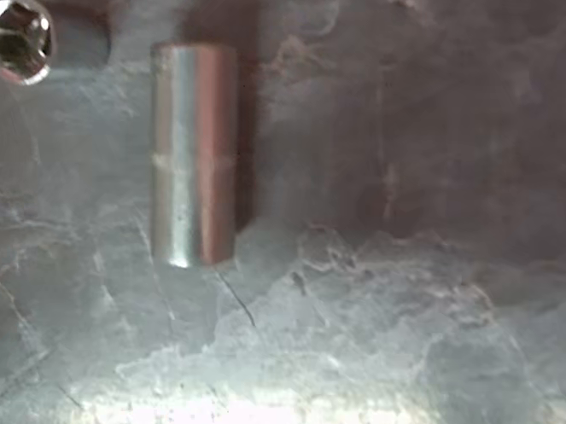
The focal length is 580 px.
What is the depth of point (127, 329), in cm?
15.6
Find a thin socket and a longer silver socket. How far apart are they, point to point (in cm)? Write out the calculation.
Thin socket: at (43, 45), depth ~ 12.3 cm
Longer silver socket: at (196, 70), depth ~ 12.2 cm
Difference across the image ~ 3.3 cm
Depth difference = 12.3 - 12.2 = 0.1 cm
Straight-line distance = sqrt(difference across the image**2 + depth difference**2) = sqrt(3.3**2 + 0.1**2) = 3.3 cm
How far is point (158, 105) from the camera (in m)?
0.127
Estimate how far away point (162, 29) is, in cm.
14.1
